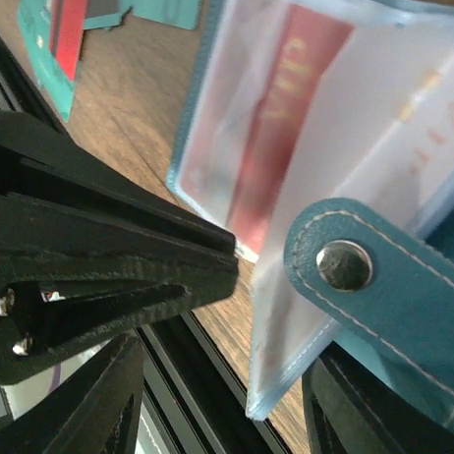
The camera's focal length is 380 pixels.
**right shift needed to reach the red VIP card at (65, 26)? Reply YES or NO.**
NO.

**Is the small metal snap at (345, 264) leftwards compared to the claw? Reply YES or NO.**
NO.

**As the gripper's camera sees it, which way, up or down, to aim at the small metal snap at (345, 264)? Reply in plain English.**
Move up in the image.

